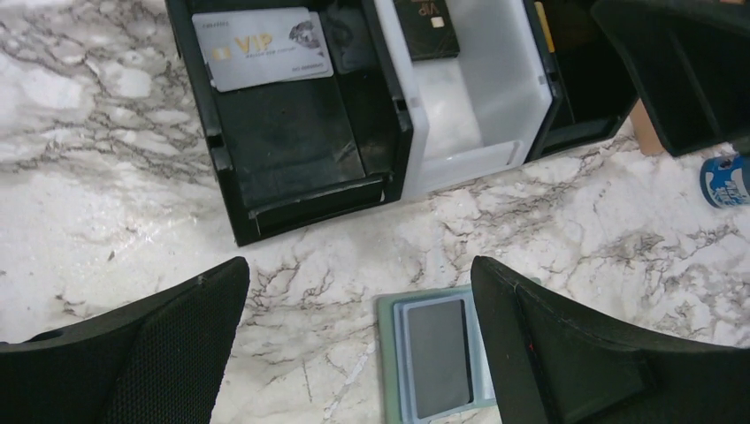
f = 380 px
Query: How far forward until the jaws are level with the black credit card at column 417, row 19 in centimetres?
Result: 26
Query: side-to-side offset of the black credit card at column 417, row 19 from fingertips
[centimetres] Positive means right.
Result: 4
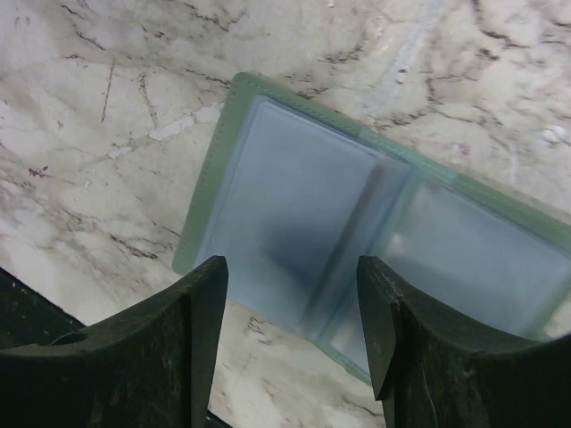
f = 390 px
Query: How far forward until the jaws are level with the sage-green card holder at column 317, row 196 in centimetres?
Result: 4
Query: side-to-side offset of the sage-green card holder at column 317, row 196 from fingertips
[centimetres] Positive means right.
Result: 1
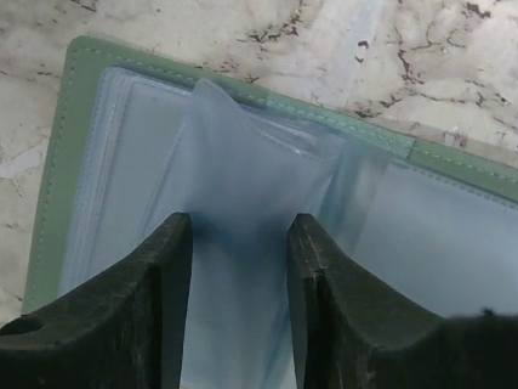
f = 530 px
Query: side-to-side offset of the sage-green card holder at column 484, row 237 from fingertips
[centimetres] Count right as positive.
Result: 7
